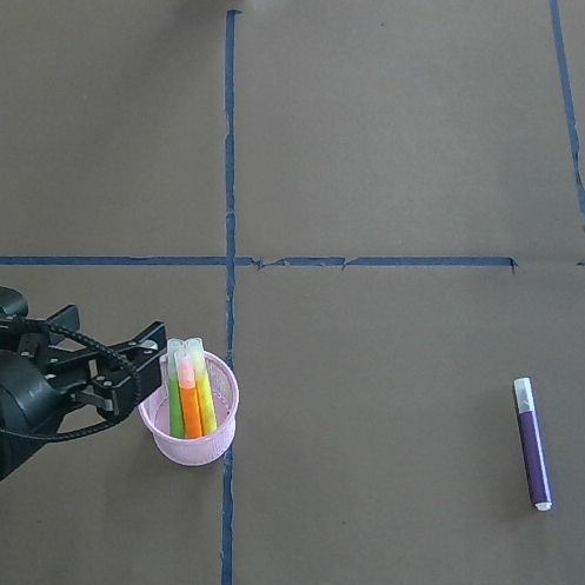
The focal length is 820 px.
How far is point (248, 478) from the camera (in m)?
0.814
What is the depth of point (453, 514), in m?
0.802
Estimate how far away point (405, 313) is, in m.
0.882
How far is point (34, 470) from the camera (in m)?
0.817
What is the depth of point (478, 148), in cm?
94.8
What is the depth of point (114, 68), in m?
0.986
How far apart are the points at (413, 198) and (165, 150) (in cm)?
28.9
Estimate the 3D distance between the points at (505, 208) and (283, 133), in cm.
26.8
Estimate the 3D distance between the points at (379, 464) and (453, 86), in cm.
47.5
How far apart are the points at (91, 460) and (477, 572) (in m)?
0.391
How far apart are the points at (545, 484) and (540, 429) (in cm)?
5.7
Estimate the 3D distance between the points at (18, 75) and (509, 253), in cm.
60.8
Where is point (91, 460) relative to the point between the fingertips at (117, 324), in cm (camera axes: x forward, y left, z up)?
16.1, 5.1, -12.9
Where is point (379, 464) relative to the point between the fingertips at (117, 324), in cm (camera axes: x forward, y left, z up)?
16.1, -23.6, -13.3
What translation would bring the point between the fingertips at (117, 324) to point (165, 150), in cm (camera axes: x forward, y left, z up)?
28.7, -1.0, 21.3
